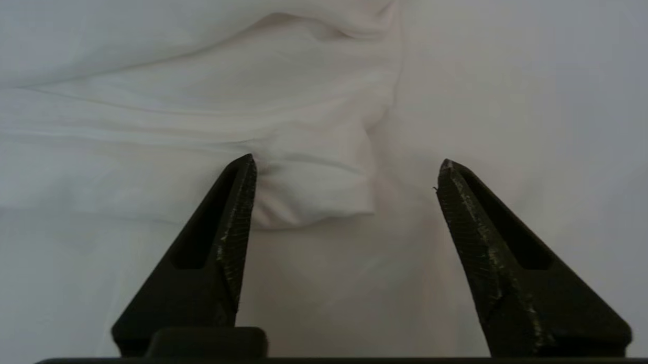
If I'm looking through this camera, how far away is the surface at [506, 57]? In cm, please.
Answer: Maybe 16.2 centimeters.
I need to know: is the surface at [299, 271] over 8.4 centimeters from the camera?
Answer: Yes.
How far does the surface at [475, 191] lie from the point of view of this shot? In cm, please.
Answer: About 10.5 centimeters from the camera.
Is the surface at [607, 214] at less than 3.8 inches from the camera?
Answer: No.
